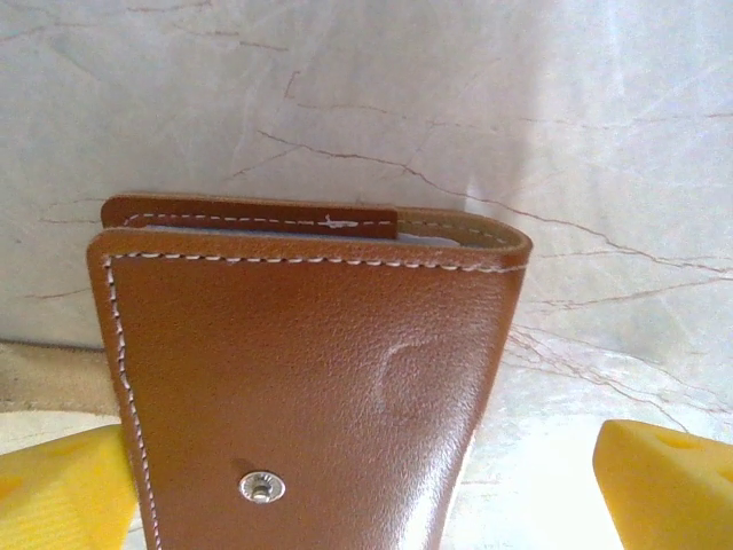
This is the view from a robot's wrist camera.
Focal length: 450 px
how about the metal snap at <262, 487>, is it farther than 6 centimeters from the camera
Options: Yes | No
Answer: Yes
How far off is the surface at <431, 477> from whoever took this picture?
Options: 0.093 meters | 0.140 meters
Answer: 0.093 meters
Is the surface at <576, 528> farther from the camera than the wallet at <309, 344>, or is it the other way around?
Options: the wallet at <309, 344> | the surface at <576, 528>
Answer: the surface at <576, 528>
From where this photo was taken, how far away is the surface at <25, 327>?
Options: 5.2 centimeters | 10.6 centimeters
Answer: 10.6 centimeters
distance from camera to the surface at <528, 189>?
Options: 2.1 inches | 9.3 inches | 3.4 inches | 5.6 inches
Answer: 3.4 inches
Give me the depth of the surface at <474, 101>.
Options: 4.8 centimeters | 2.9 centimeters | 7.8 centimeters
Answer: 7.8 centimeters
